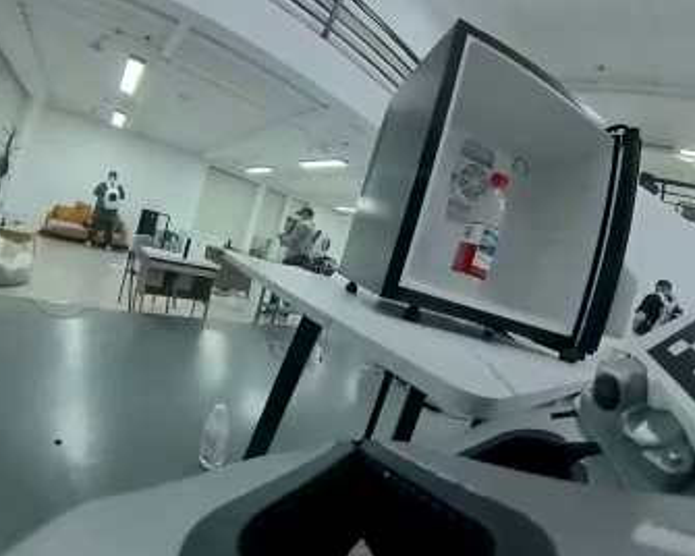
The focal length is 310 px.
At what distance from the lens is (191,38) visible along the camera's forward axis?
8.109 feet

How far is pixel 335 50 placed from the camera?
276.7 cm

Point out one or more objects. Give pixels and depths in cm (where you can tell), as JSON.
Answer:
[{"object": "boxy black fridge", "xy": [501, 210], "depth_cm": 50.5}, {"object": "white table", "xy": [388, 337]}]

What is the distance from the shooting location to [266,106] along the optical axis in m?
3.805

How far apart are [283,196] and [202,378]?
19.591 ft

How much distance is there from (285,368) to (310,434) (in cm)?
99.9

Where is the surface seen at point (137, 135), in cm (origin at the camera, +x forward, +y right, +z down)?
(556.0, -440.7, -300.6)

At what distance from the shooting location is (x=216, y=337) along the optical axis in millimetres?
2329

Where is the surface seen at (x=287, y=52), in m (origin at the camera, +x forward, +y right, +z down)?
(2.447, -0.548, -2.034)

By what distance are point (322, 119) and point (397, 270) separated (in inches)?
160.66

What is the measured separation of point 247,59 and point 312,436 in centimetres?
349.7

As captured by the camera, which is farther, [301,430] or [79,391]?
[301,430]

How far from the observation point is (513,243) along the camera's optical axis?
68.5 cm

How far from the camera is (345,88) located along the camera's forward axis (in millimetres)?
2961

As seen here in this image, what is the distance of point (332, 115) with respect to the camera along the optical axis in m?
3.742

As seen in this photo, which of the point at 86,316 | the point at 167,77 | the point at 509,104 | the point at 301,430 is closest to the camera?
the point at 509,104

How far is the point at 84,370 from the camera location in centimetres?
124.3

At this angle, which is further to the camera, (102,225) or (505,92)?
(102,225)
